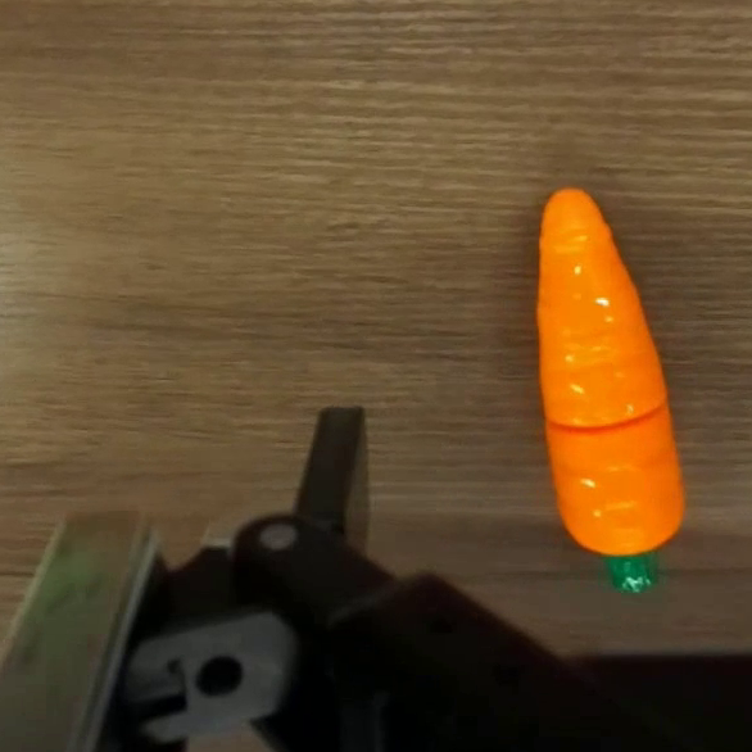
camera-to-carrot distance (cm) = 24.0
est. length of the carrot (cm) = 9.9
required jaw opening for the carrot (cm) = 3.2
